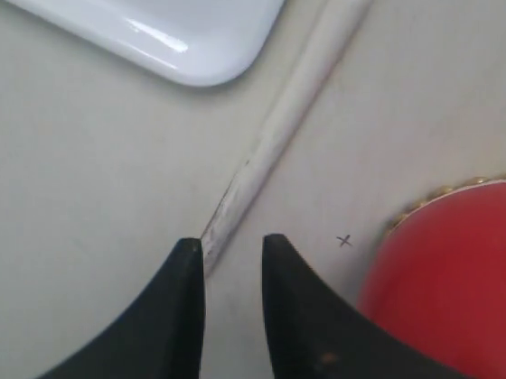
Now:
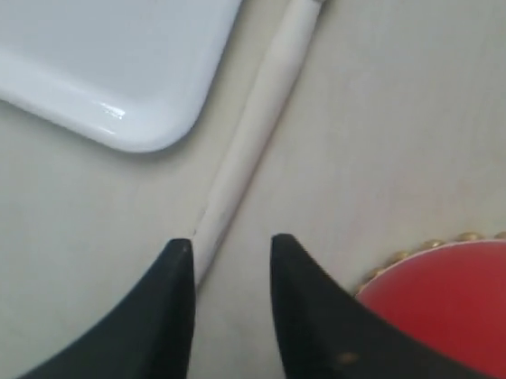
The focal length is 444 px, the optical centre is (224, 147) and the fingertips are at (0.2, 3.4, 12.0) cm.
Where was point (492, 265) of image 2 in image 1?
out of view
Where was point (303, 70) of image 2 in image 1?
[371, 7]
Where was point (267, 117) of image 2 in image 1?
[327, 55]
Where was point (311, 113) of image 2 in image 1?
[372, 51]
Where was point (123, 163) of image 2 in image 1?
[182, 96]
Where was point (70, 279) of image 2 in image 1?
[128, 201]
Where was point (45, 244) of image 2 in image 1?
[105, 169]
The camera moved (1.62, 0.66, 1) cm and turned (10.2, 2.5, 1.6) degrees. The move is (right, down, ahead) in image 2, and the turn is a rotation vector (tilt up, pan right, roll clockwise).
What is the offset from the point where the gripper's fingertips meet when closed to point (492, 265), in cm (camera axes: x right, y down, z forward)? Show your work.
In image 1: out of view, so can't triangulate
Estimated depth: about 15.7 cm
Right of the camera = (x - centre x) * depth / focal length = (492 - 224) * 15.7 / 444 = 9.5 cm
Down from the camera = (y - centre y) * depth / focal length = (265 - 147) * 15.7 / 444 = 4.2 cm
Offset = (right, down, depth) - fingertips = (9.5, 4.2, 15.7) - (0.2, 3.4, 12.0) = (9.3, 0.8, 3.7) cm
Is that point where the fingertips would close? no
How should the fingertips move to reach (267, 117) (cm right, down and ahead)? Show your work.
In image 1: (327, 55)
Lens distortion: small
Without the rotation = (327, 55) rotated by (-10.2, -2.5, -1.6) degrees = (303, 133)
Parallax in x = 303 - 267 = 36 px
Pixels from centre = 303 - 224 = 79 px
Depth = (focal length * move right - pixels from centre * move ahead) / parallax = (444 * 1.62 - 79 * 1) / 36 = (719.28 - 79) / 36 = 640.28 / 36 = 17.8 cm
Right of the camera = (x - centre x) * depth / focal length = (267 - 224) * 17.8 / 444 = 1.7 cm
Down from the camera = (y - centre y) * depth / focal length = (117 - 147) * 17.8 / 444 = -1.2 cm
Offset = (right, down, depth) - fingertips = (1.7, -1.2, 17.8) - (0.2, 3.4, 12.0) = (1.5, -4.6, 5.8) cm
Is that point where the fingertips would close? no
